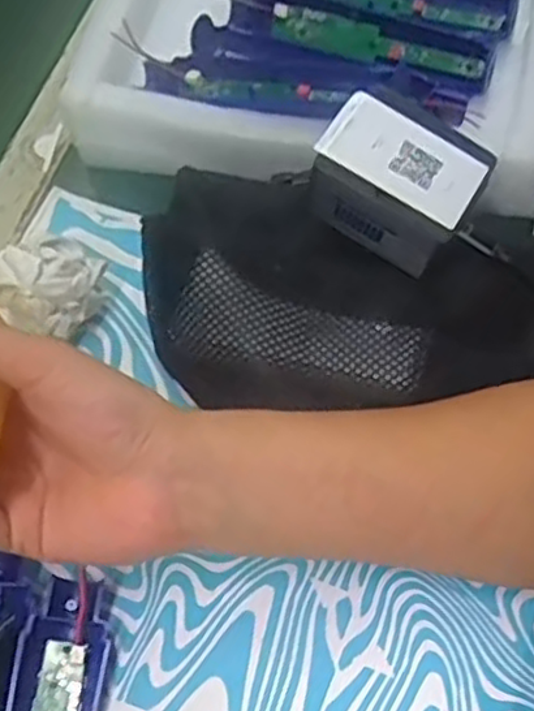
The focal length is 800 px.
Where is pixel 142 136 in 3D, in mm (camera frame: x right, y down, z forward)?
(-70, -124, 524)

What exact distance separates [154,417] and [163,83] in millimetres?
275

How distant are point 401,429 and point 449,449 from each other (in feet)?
0.078

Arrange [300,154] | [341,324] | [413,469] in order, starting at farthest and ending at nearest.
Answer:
[300,154] → [341,324] → [413,469]

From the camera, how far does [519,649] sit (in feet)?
1.181

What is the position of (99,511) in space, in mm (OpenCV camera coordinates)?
(-71, 68, 348)

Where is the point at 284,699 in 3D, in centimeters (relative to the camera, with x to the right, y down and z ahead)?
(0.7, 16.5, 36.4)

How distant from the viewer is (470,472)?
0.341 metres

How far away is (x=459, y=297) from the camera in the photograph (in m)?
0.419

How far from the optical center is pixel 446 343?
0.421m

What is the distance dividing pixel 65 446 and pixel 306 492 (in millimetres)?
103

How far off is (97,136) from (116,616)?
0.291 m

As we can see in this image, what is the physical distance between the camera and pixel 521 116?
48.6 cm

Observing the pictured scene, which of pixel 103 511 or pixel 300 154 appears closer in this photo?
pixel 103 511

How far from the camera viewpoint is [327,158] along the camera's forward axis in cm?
41.7

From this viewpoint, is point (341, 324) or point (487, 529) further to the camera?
point (341, 324)

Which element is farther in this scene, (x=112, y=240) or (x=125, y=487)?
(x=112, y=240)

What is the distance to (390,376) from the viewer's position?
421mm

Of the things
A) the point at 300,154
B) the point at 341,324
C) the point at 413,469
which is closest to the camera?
the point at 413,469

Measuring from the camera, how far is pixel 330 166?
0.416 metres

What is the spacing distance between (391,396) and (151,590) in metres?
0.159

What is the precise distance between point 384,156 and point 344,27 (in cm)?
15.4

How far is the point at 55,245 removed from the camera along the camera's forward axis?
471mm
